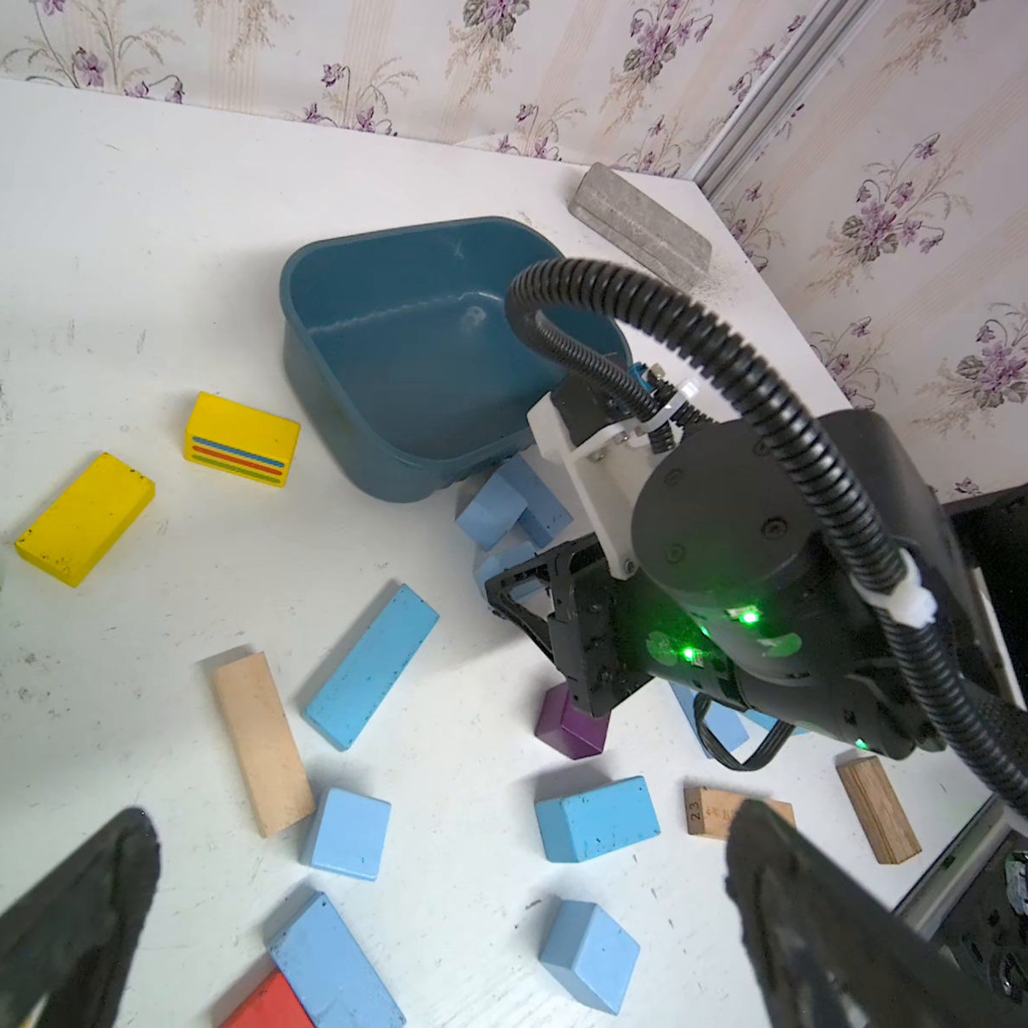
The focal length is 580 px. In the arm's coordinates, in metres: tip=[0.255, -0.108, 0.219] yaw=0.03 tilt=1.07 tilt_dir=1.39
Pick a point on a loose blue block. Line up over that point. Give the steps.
Loose blue block: at (348, 833)
Going straight down, the gripper lands at: (282, 870)
Offset right in the picture: about 0.023 m
Offset up in the picture: about 0.012 m
Picture right, in the arm's axes = (cos(yaw), sin(yaw)) = (cos(0.03), sin(0.03)) = (1.000, 0.030)
Picture up, in the arm's axes = (-sin(yaw), cos(yaw)) = (-0.030, 1.000)
Move = offset right * picture right + offset up * picture up = 0.023 * (1.000, 0.030) + 0.012 * (-0.030, 1.000) = (0.023, 0.013) m
New position = tip + move = (0.255, -0.108) + (0.023, 0.013) = (0.278, -0.095) m
Length of the move = sqrt(0.023^2 + 0.013^2) = 0.026 m
Already lined up (within 0.02 m)? 0.026 >= 0.02, so no
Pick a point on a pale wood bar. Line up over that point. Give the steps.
Pale wood bar: at (263, 744)
Going straight down, the gripper lands at: (282, 870)
Offset right in the picture: about -0.018 m
Offset up in the picture: about 0.047 m
Picture right, in the arm's axes = (cos(yaw), sin(yaw)) = (cos(0.03), sin(0.03)) = (1.000, 0.030)
Picture up, in the arm's axes = (-sin(yaw), cos(yaw)) = (-0.030, 1.000)
Move = offset right * picture right + offset up * picture up = -0.018 * (1.000, 0.030) + 0.047 * (-0.030, 1.000) = (-0.019, 0.046) m
New position = tip + move = (0.255, -0.108) + (-0.019, 0.046) = (0.236, -0.062) m
Length of the move = sqrt((-0.019)^2 + 0.046^2) = 0.050 m
Already lined up (within 0.02 m)? 0.050 >= 0.02, so no
